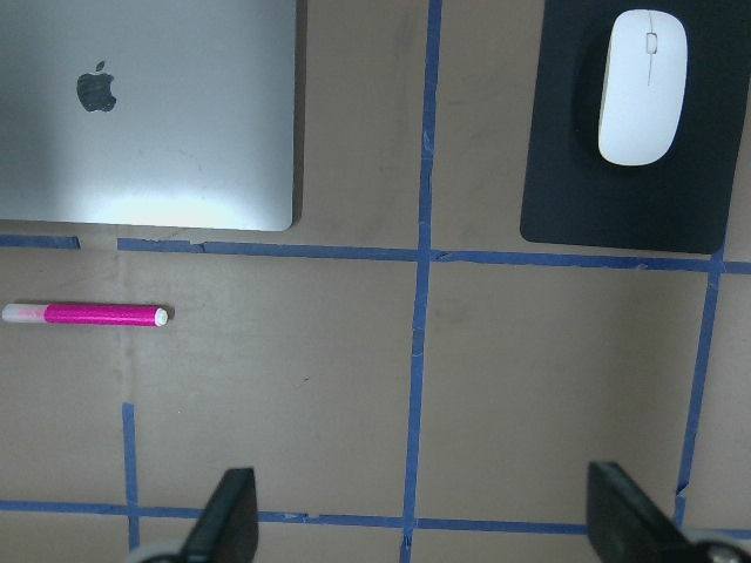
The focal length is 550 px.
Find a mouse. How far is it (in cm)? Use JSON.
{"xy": [642, 86], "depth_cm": 39.8}
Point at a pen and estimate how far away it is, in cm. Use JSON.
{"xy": [86, 314], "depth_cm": 44.4}
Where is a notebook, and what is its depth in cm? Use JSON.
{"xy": [154, 106], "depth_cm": 41.9}
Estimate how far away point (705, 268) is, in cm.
44.3
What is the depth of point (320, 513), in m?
0.485
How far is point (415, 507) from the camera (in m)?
0.483
